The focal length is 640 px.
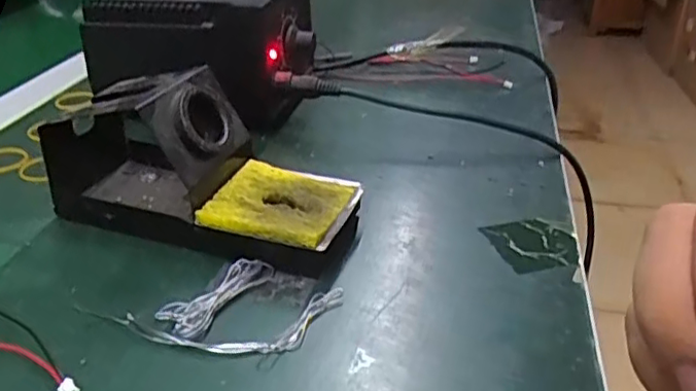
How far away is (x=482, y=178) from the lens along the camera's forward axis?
0.410m

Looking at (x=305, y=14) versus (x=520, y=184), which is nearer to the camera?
(x=520, y=184)

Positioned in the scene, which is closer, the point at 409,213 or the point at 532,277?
the point at 532,277

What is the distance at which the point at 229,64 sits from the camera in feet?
1.442

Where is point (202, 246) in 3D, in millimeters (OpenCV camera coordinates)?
(-77, 27, 335)

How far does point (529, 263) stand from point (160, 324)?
187mm

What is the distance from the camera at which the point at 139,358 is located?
266 mm

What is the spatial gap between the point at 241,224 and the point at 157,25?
189mm

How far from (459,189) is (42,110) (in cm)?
32.4

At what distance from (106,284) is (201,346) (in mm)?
70

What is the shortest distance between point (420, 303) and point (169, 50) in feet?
0.840

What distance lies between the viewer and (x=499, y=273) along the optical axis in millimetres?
324

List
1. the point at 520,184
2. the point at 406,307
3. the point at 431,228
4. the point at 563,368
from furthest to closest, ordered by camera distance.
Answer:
the point at 520,184, the point at 431,228, the point at 406,307, the point at 563,368

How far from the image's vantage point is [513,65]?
562 mm

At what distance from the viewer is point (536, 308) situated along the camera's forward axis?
11.81 inches

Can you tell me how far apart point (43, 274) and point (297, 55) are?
248 mm

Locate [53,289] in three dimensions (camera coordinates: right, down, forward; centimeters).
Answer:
(-14.0, 4.5, 30.2)

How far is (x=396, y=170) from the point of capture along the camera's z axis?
0.422m

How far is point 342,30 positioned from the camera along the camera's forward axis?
1232 mm

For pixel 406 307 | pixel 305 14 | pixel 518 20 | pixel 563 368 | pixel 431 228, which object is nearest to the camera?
pixel 563 368

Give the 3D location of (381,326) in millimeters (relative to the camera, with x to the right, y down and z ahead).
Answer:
(15, 60, 289)

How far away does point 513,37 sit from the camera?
732mm

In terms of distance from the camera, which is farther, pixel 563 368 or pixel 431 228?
pixel 431 228
